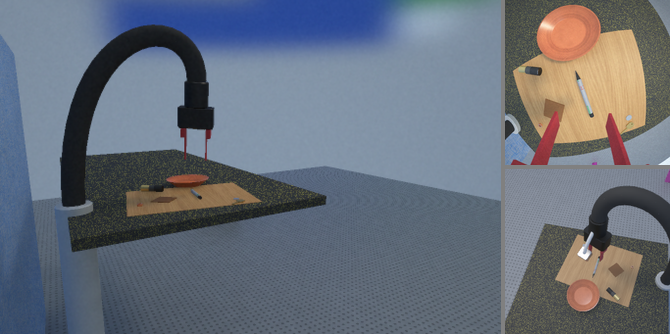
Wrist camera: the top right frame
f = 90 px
As the crow flies, the key @ column 628, row 126 to the tile @ column 552, row 108 is 223 mm.
The range from the camera to the coin @ column 628, row 117 is 209 mm.
Ranking the nut @ column 541, row 124 and pixel column 518, row 141 by depth, the farther comes out as pixel column 518, row 141.
